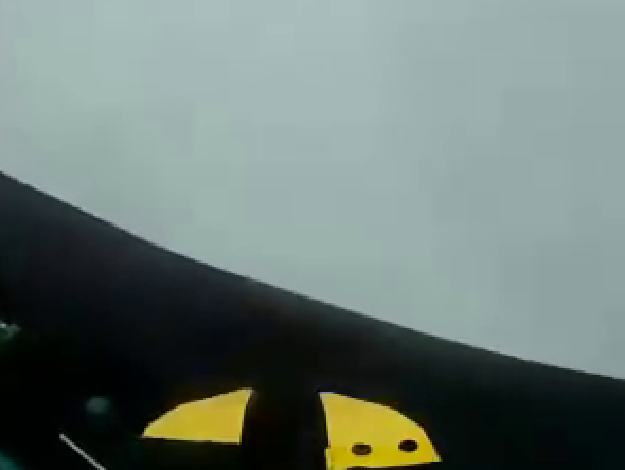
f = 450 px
**Question:** Along the optical axis, what's the offset from the spot at pixel 613,187 to the spot at pixel 30,22?
**Answer:** 23.3 centimetres

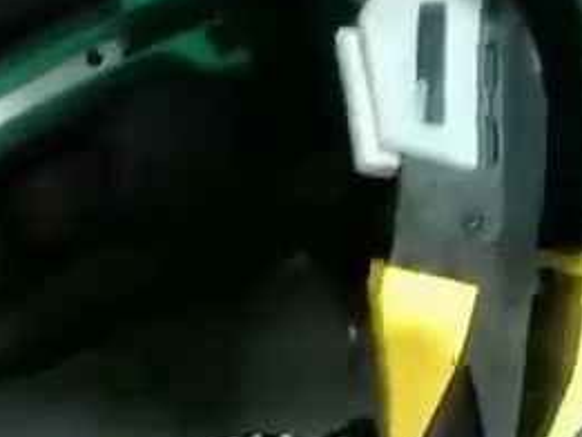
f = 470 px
**Question:** Along the optical axis, what's the offset from the spot at pixel 433,47 to the spot at pixel 170,168?
**Answer:** 3.5 centimetres

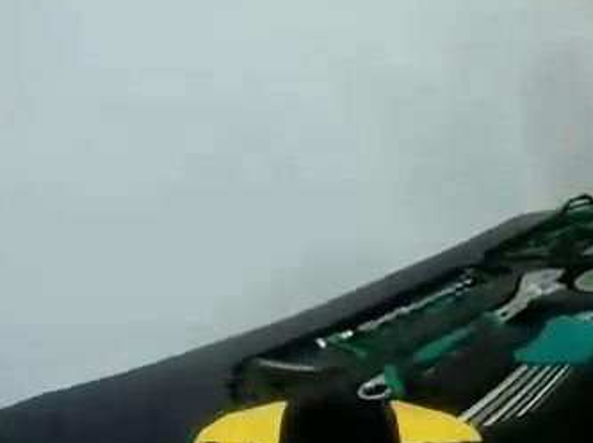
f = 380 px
**Question:** Along the optical axis, what's the offset from the spot at pixel 305,16 to the spot at pixel 586,116?
**Answer:** 29.9 centimetres

